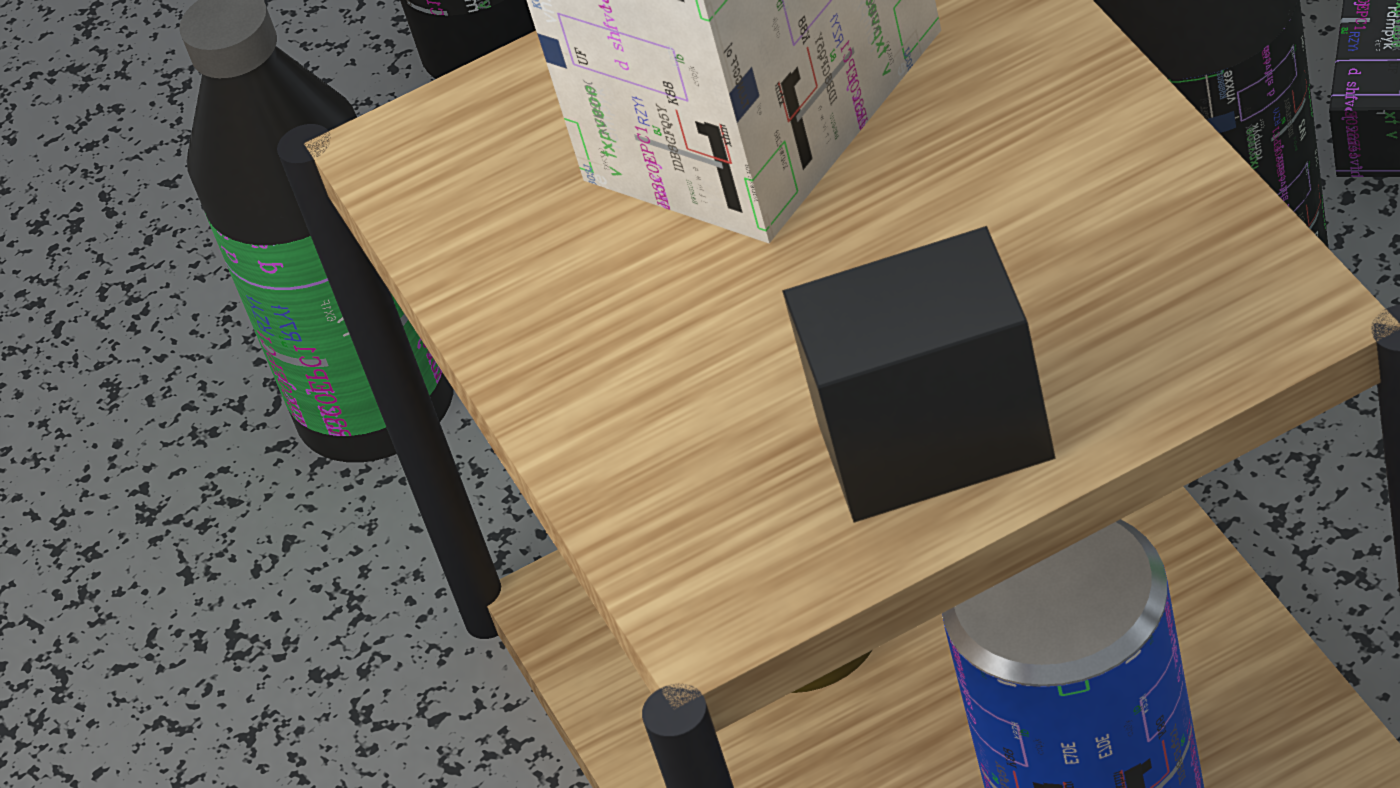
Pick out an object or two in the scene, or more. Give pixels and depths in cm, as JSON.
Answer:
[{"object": "bottle", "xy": [275, 230], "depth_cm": 129.3}]

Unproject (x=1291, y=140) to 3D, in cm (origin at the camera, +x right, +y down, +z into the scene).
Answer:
(19.5, -8.4, 125.0)

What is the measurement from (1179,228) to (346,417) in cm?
40.9

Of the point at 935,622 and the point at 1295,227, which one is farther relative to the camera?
the point at 935,622

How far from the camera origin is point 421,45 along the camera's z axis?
1.504 metres

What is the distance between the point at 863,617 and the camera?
0.985 meters

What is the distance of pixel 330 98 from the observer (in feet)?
4.246

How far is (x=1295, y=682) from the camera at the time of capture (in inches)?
47.61

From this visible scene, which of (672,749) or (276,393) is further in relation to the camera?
(276,393)

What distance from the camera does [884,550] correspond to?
99.5 centimetres

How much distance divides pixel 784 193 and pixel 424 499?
9.21 inches

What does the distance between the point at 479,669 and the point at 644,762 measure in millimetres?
89

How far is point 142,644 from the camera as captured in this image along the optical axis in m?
1.343

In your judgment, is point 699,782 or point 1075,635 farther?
point 1075,635

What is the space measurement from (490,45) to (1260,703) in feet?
1.478

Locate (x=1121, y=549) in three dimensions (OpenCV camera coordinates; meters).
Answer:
(0.123, 0.045, 1.102)

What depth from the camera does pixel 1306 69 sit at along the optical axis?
1.249 m

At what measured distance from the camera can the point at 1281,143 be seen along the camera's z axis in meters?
1.246
